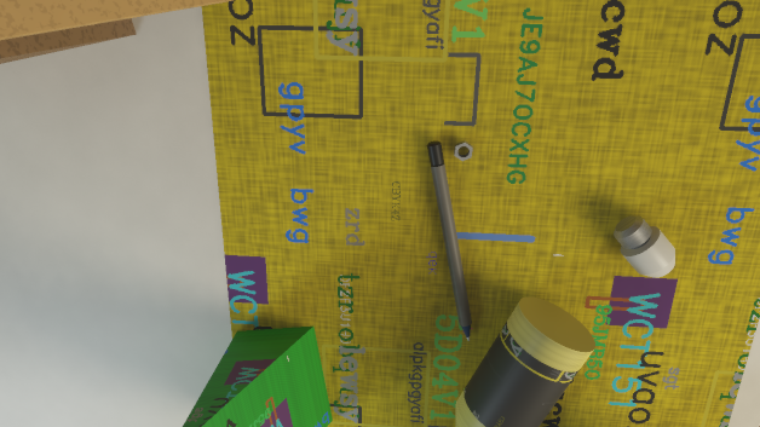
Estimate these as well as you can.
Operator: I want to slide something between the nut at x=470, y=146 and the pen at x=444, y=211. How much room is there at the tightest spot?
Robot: around 0.006 metres
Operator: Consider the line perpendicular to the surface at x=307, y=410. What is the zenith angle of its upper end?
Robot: around 66°
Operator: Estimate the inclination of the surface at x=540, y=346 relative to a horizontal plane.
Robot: around 26°
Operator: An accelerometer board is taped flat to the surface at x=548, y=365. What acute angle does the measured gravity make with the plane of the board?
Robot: around 86°
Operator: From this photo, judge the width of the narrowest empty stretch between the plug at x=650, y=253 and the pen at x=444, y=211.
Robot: around 0.088 metres
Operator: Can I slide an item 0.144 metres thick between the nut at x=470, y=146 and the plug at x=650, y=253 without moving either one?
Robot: no
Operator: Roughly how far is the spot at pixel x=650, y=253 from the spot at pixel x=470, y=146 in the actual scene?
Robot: around 0.115 metres
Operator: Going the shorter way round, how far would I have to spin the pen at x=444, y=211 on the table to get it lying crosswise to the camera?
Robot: around 78°
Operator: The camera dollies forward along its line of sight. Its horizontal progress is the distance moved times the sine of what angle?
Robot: around 22°
